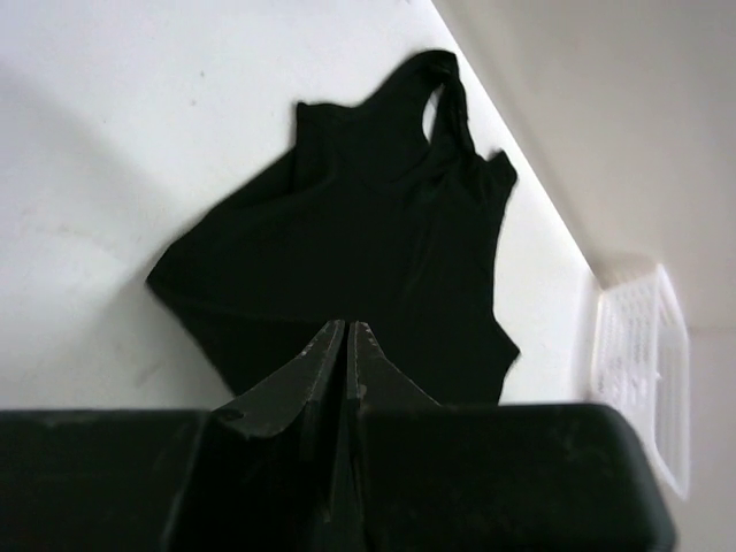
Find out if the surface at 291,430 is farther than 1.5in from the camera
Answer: Yep.
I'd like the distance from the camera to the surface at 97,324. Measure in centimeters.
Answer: 25.2cm.
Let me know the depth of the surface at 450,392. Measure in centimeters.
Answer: 47.2cm.
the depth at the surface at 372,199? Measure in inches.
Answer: 16.6in.
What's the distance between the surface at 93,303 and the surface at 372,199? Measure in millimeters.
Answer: 251mm.
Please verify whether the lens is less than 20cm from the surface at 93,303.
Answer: Nope.
